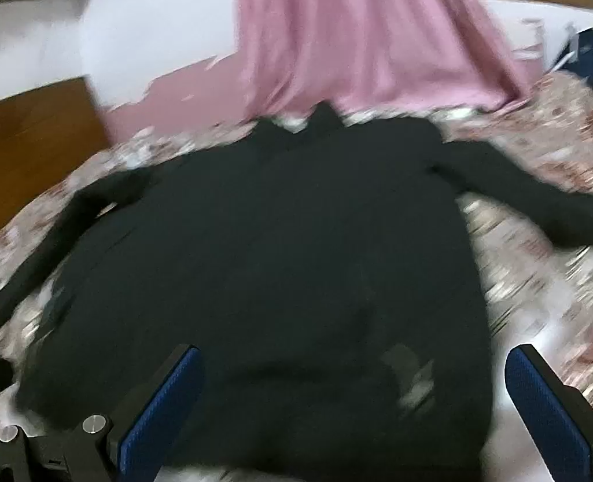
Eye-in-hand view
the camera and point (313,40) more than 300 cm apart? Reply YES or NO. NO
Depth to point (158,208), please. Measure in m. 0.503 m
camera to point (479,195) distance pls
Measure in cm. 41.9 cm
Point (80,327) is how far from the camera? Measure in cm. 33.2 cm
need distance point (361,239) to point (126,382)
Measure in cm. 25.6 cm
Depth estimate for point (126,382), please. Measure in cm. 27.5 cm
